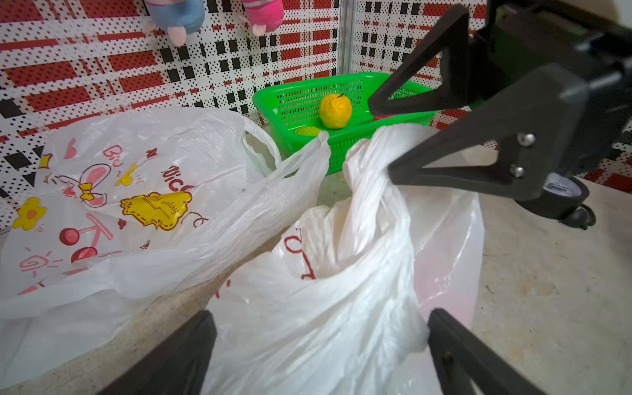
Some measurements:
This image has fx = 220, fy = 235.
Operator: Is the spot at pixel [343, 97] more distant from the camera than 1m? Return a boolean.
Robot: False
